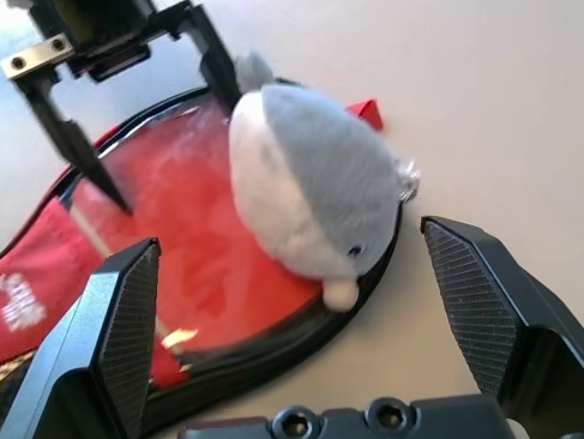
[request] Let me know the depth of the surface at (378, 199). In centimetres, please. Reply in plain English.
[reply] 20.7 cm from the camera.
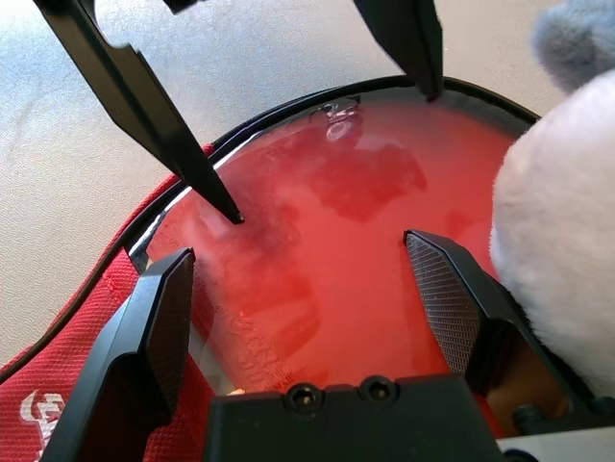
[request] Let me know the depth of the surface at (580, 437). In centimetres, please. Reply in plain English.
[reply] 5.7 cm from the camera.
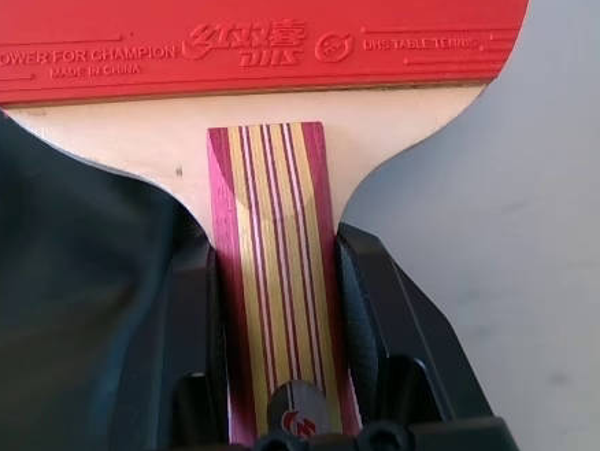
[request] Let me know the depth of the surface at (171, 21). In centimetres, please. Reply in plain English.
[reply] 11.4 cm from the camera.
